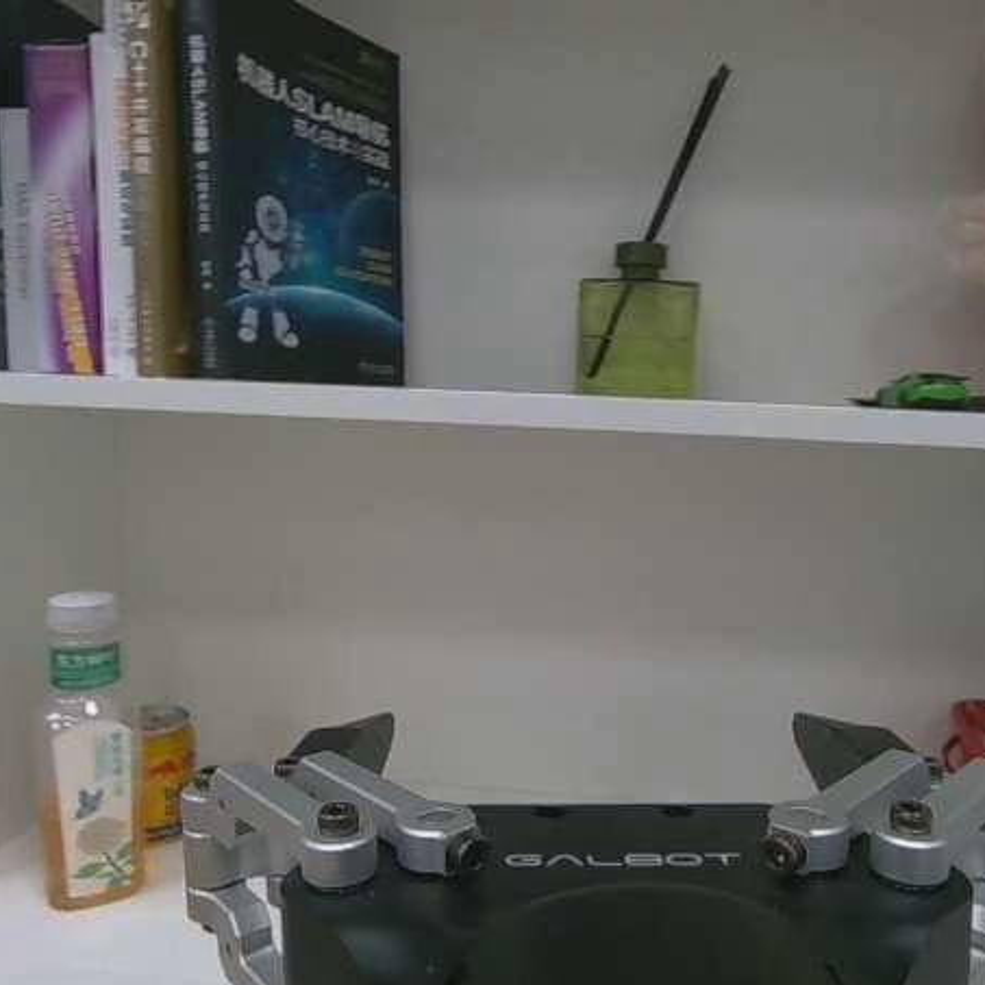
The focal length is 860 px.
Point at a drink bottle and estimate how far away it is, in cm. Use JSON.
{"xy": [88, 753], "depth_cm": 52.0}
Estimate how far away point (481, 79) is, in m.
0.638
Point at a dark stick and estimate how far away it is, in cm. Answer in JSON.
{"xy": [688, 155], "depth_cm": 61.6}
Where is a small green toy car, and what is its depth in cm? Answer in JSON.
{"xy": [920, 392], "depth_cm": 50.0}
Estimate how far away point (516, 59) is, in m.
0.633
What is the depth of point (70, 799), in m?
0.519
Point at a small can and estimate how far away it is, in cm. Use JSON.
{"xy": [166, 770], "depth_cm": 60.4}
